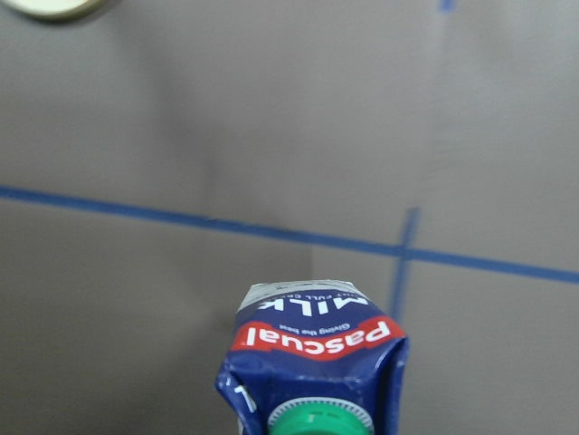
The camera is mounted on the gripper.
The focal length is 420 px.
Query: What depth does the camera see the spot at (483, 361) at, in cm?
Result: 35.3
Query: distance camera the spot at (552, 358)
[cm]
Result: 35.4
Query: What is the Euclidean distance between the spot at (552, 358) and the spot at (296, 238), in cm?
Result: 23.9
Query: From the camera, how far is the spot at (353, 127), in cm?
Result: 35.4
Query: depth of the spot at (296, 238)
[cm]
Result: 35.2
